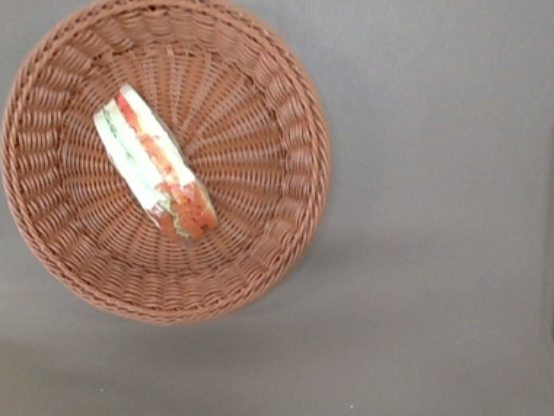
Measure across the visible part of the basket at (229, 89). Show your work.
Actual span ≈ 29.3 cm
Edges: (2, 156), (328, 156)
Apparent span = 328 - 2 = 326 px
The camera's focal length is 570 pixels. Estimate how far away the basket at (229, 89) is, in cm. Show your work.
Depth = focal length × actual span / apparent span = 570 × 29.3 / 326 = 51.2 cm
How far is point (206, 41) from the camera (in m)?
0.511
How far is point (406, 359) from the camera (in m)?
0.610
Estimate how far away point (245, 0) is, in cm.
51.8
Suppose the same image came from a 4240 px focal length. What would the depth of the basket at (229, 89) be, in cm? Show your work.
Depth = focal length × actual span / apparent span = 4240 × 29.3 / 326 = 381.1 cm
